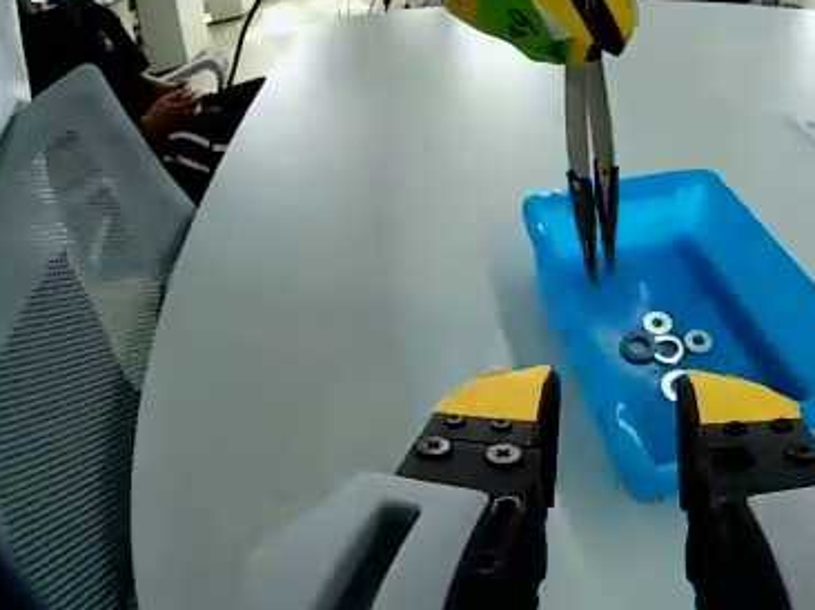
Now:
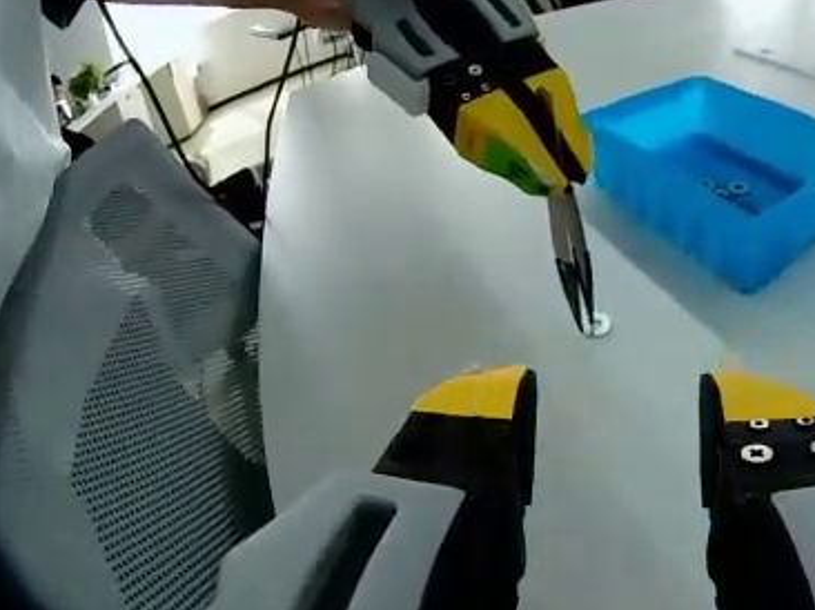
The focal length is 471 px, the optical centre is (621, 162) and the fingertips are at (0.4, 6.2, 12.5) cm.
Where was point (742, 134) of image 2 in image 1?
[734, 263]
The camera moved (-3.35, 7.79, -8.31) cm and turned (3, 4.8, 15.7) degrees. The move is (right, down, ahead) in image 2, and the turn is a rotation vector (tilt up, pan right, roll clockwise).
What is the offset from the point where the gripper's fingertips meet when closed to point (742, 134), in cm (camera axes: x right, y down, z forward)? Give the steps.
Same point in image 1: (734, 263)
Lens distortion: small
Without the rotation = (734, 263) rotated by (-3, -4.8, -15.7) degrees = (721, 258)
Disparity in y = 258 - 134 = 124 px
Pixels from centre = 258 - 162 = 96 px
Depth = (focal length * move down - pixels from centre * move ahead) / disparity = (471 * 7.79 - 96 * (-8.31)) / 124 = (3669.09 - (-797.76)) / 124 = 4466.85 / 124 = 36.0 cm
Right of the camera ≈ 9.5 cm
Down from the camera ≈ -2.2 cm
From the fingertips = (right, down, depth) - fingertips = (9.5, -2.2, 36.0) - (0.4, 6.2, 12.5) = (9.1, -8.4, 23.5) cm
Between the fingers? no
